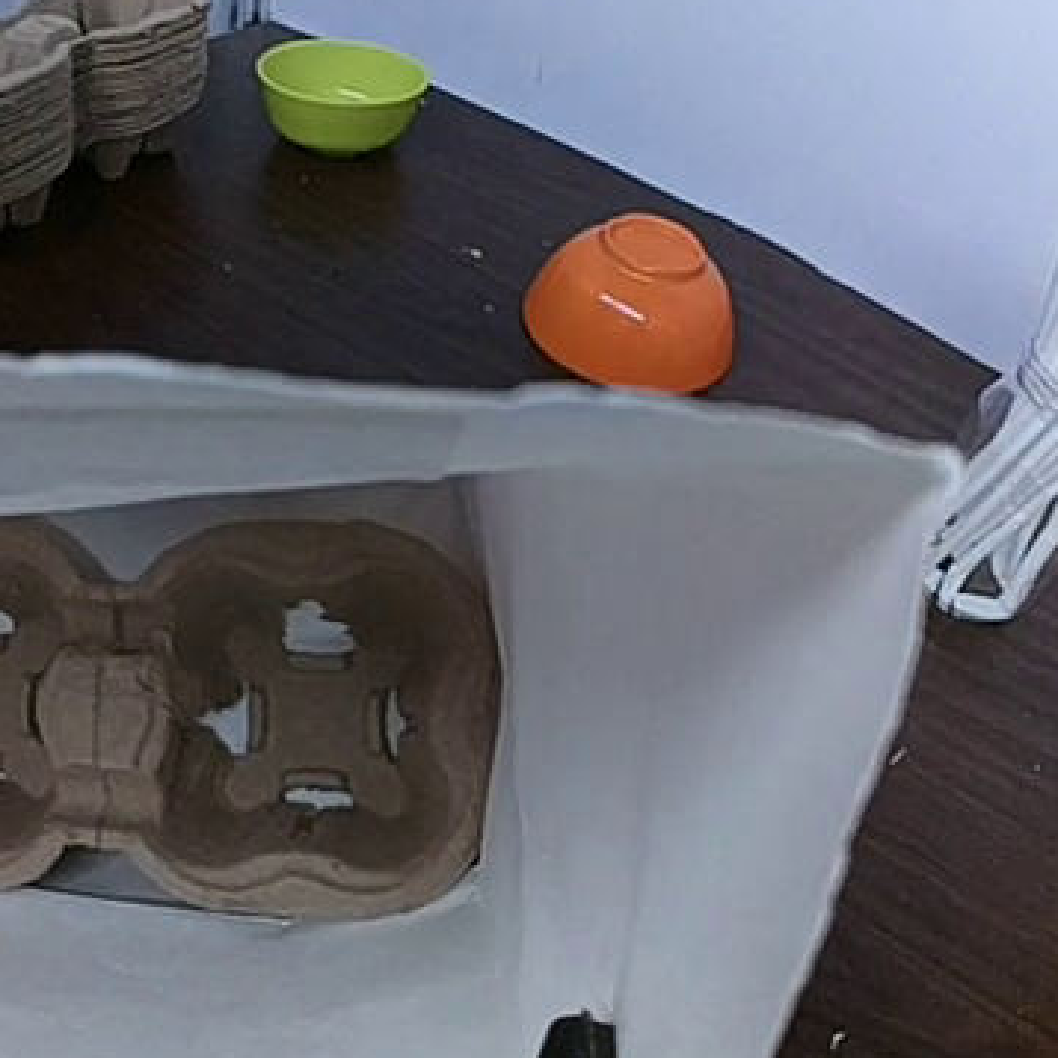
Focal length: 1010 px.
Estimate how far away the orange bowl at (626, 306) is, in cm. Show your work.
True size ≈ 10.7 cm
Opposite edges: (526, 303), (730, 303)
Size in the image = 730 - 526 = 204 px
Depth = focal length * true size / size in the image = 1010 * 10.7 / 204 = 53.0 cm
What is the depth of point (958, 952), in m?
0.327
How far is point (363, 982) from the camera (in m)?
0.249
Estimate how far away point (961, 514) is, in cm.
43.9
